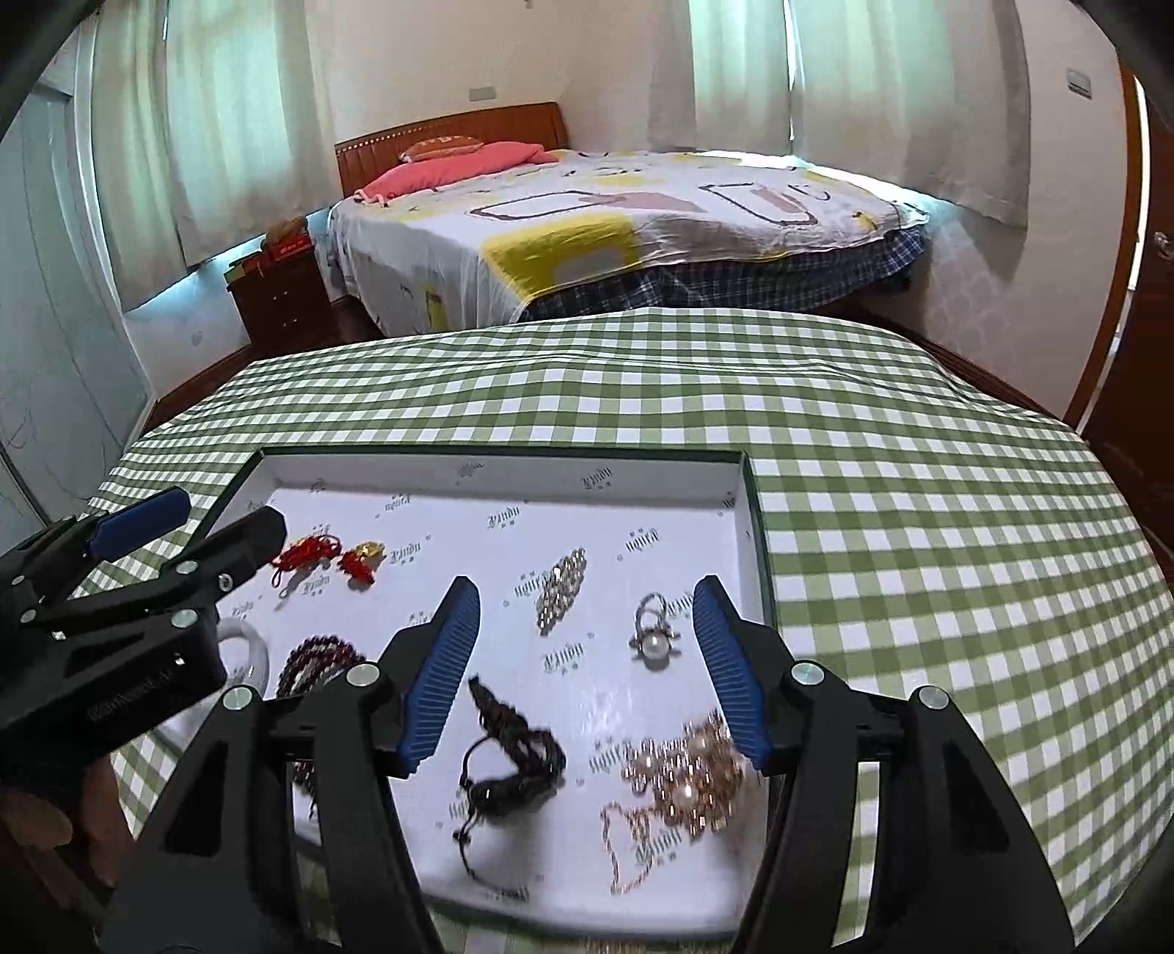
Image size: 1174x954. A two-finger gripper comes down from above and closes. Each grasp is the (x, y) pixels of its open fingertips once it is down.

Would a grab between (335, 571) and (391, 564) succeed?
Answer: Yes

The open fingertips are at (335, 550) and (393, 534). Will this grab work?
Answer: No

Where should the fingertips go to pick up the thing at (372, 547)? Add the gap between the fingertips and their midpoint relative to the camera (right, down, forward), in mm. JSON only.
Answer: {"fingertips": [[334, 575], [395, 558]], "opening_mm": 39, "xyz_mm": [-122, 51, 223]}

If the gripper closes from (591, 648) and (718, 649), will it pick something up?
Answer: Yes

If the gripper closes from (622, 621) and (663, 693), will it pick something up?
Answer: Yes

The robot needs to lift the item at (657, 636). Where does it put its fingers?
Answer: [[638, 619], [674, 682]]

